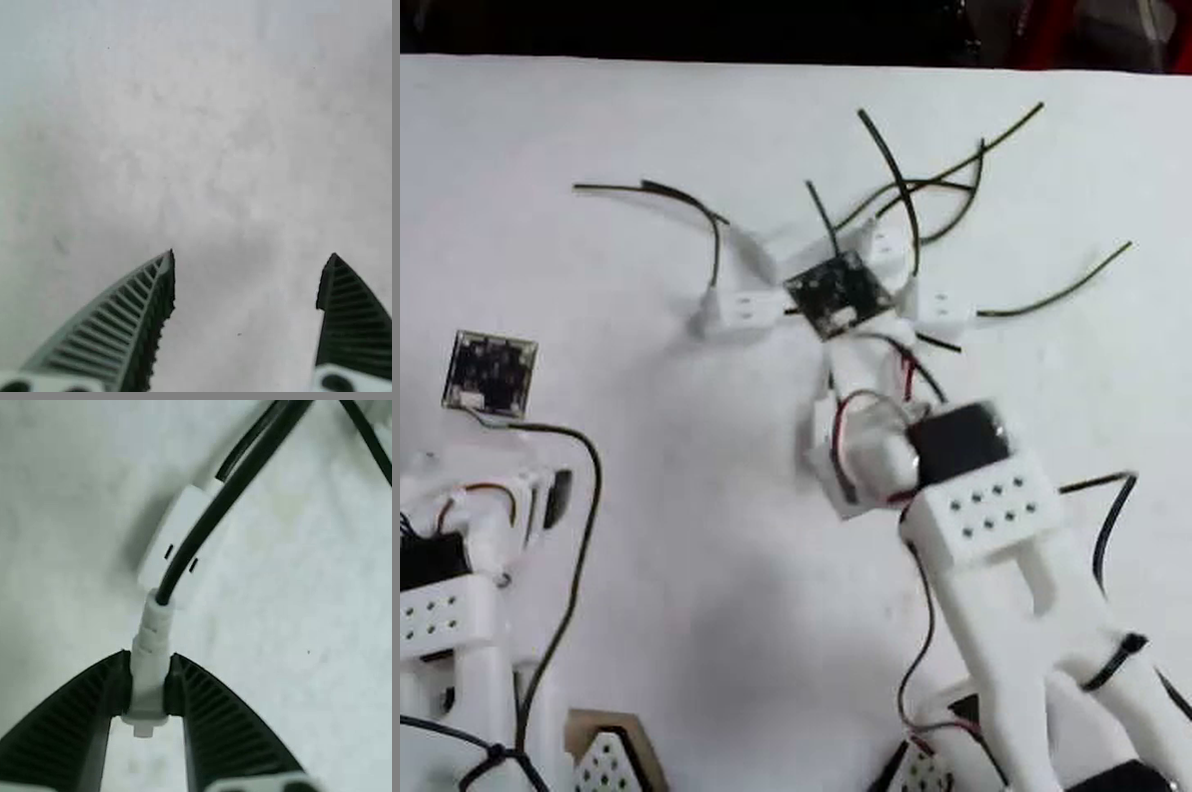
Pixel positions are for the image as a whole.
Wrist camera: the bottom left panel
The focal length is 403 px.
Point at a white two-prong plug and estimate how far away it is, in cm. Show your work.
Pixel: (145, 692)
Edges: (131, 660), (169, 665)
Size in pixels = sqrt((169 - 131)**2 + (665 - 660)**2) = 38 px
Actual size ~ 1.2 cm
Depth = focal length * actual size / size in pixels = 403 * 1.2 / 38 = 12.7 cm
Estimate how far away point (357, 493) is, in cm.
19.1
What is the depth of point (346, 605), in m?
0.198
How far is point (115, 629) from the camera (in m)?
0.195
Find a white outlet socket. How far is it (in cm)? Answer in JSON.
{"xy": [171, 534], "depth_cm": 17.0}
